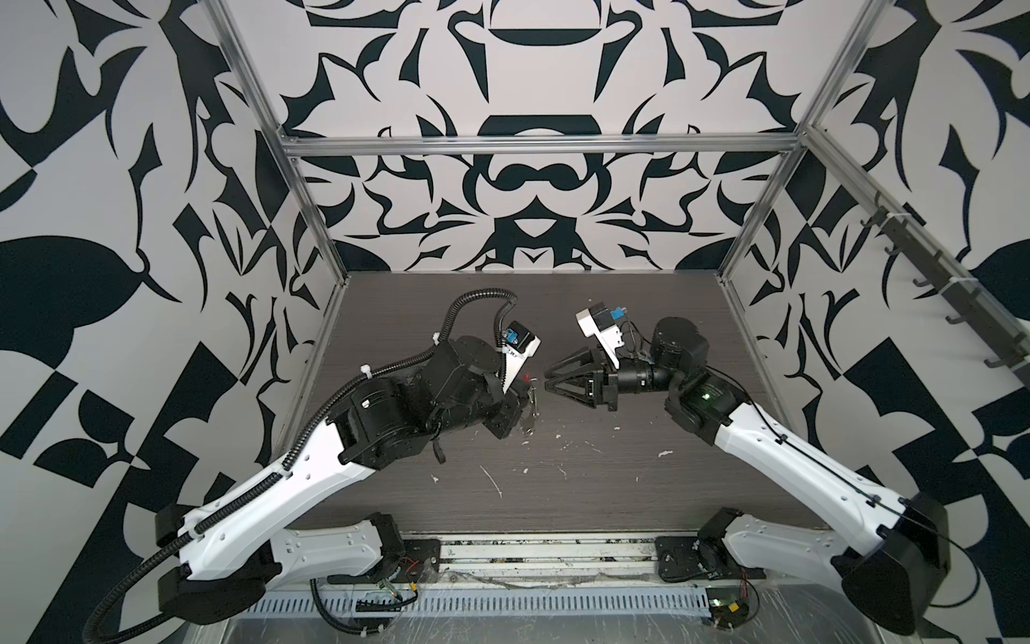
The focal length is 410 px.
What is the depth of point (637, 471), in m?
0.858
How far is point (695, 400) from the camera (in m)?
0.544
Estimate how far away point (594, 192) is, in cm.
107.2
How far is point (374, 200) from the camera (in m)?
1.081
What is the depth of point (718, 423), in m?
0.518
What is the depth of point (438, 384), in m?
0.420
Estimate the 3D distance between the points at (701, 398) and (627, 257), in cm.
75.7
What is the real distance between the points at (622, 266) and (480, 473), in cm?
74.9
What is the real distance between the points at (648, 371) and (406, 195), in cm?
79.1
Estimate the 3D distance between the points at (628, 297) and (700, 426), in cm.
68.2
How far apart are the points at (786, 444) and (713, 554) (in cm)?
29.0
